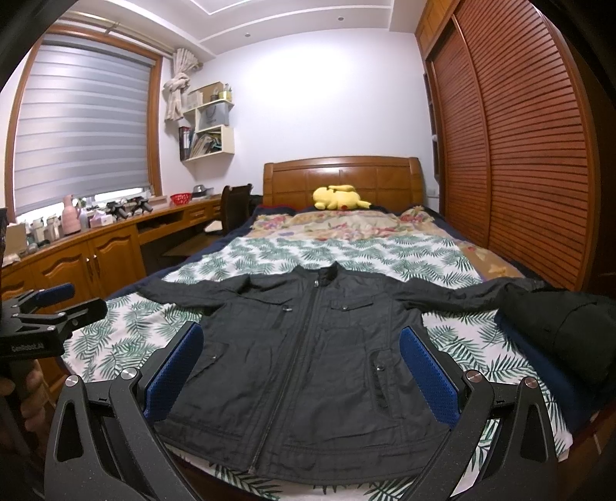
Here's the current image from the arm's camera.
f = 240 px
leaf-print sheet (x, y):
x=384, y=246
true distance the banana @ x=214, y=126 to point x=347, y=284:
Not in the image.
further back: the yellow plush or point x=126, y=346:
The yellow plush.
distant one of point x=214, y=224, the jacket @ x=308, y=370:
Point x=214, y=224.
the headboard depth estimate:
197.5 cm.
